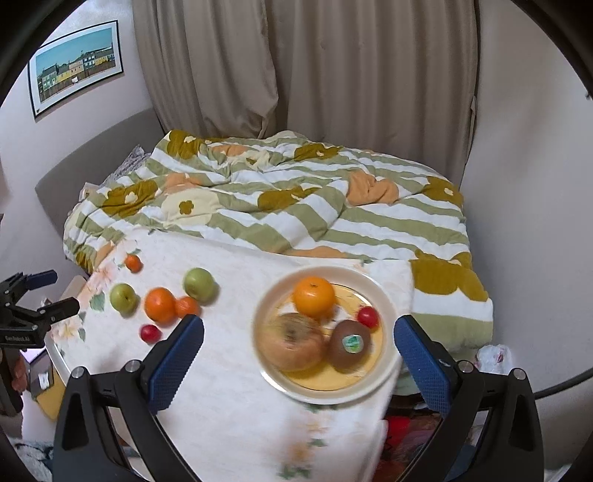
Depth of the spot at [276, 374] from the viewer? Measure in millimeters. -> I'd estimate 244 mm.
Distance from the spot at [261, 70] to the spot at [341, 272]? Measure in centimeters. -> It's about 122.5 cm.
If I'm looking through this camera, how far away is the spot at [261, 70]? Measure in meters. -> Depth: 0.937 m.
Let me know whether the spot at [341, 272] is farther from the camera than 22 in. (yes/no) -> No.
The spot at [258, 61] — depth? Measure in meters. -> 0.893 m or so.
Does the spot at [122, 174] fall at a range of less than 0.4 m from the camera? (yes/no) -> No.
